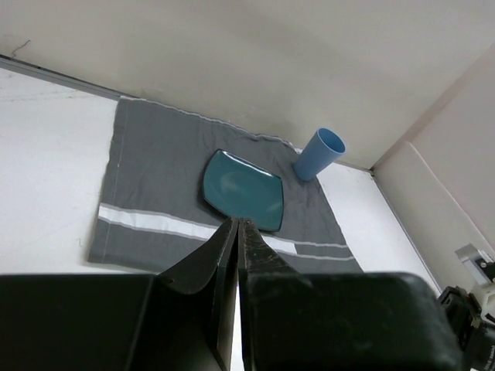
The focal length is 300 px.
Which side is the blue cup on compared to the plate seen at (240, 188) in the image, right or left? right
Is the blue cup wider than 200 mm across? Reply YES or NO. NO
